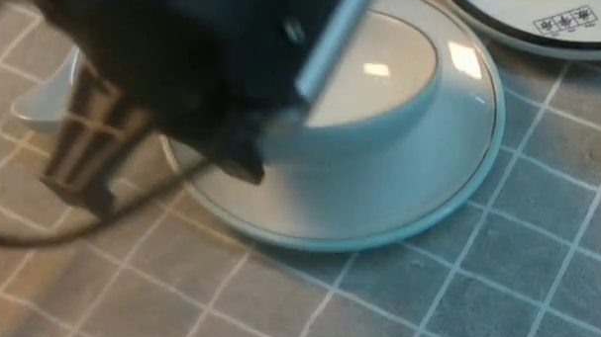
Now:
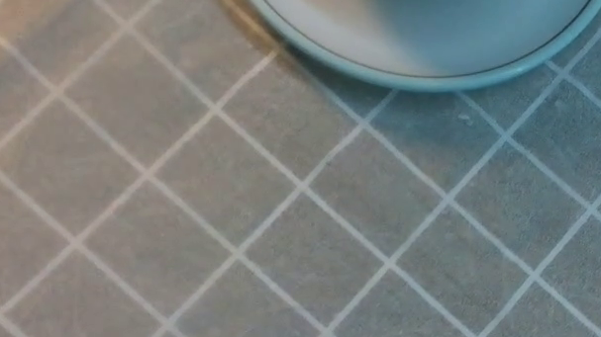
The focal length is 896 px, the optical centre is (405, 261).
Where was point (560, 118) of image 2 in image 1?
[496, 242]
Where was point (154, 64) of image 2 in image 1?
[151, 288]
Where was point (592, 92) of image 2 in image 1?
[515, 216]
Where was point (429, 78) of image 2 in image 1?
[375, 235]
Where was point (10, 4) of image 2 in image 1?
[26, 273]
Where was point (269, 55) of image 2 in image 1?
[244, 257]
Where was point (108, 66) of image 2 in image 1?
[113, 299]
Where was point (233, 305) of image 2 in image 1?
out of view
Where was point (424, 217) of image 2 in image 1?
out of view
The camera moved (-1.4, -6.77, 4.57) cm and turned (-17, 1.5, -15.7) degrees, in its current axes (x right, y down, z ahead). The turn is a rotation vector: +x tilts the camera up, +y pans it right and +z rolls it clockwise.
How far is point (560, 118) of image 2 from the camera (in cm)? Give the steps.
Same point in image 1: (496, 242)
Lens distortion: small
With the camera's turn undone = (496, 242) rotated by (17, -1.5, 15.7) degrees = (516, -6)
Disparity in y = -6 - 118 = -124 px
Pixels from centre = -6 - 261 = -267 px
Depth = (focal length × move down - pixels from centre × move ahead) / disparity = (896 × (-6.77) - (-267) × 4.57) / (-124) = (-6065.92 - (-1220.19)) / (-124) = -4845.73 / (-124) = 39.1 cm
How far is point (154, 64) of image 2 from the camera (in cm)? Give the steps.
Same point in image 1: (151, 288)
Lens distortion: small
With the camera's turn undone = (151, 288) rotated by (17, -1.5, 15.7) degrees = (153, -60)
Disparity in y = -60 - 64 = -124 px
Pixels from centre = -60 - 261 = -321 px
Depth = (focal length × move down - pixels from centre × move ahead) / disparity = (896 × (-6.77) - (-321) × 4.57) / (-124) = (-6065.92 - (-1466.97)) / (-124) = -4598.95 / (-124) = 37.1 cm
